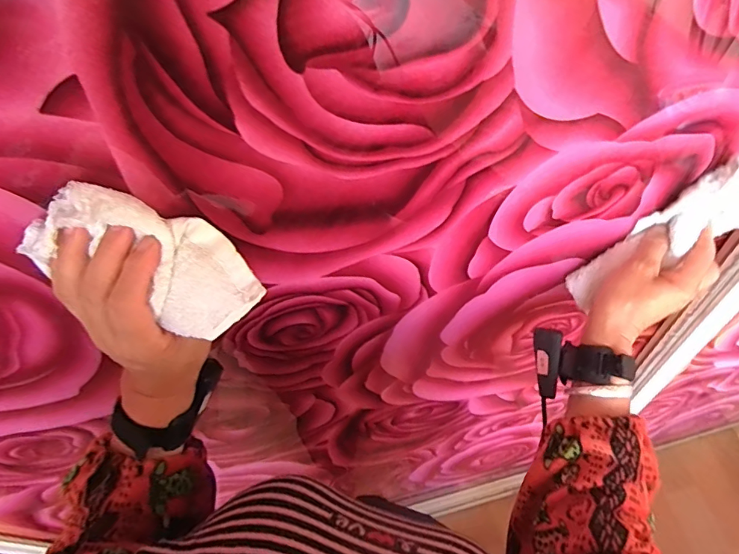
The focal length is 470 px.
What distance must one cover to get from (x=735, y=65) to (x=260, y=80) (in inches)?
13.10

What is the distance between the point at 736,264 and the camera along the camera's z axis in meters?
0.496

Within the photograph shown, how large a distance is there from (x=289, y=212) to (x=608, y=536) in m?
0.353

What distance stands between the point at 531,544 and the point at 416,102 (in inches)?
15.38

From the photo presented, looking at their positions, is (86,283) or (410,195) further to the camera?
(410,195)

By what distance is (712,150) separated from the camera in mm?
389

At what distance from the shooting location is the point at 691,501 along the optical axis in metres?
1.276

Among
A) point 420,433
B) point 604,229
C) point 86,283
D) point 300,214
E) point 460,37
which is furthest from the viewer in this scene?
point 420,433

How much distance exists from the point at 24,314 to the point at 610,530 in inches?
19.13

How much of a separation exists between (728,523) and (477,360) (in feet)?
3.861

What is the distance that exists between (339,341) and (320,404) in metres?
0.166

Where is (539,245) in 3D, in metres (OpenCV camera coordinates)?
(0.170, -0.031, 0.453)

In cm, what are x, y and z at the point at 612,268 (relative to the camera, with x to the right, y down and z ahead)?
(24.7, -0.9, 45.7)

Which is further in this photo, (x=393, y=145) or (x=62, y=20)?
(x=393, y=145)

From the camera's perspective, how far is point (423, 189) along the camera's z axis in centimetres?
35.9

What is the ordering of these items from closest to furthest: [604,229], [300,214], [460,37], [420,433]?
[460,37]
[300,214]
[604,229]
[420,433]

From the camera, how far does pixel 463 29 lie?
26.6cm

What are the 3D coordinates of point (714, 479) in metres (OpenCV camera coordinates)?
(1.000, 0.586, 1.285)

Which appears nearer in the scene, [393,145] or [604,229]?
[393,145]

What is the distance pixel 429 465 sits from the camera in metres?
1.006

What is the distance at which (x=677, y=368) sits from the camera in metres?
0.693

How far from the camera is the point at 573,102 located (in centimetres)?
32.2

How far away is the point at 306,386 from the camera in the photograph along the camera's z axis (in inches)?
22.86
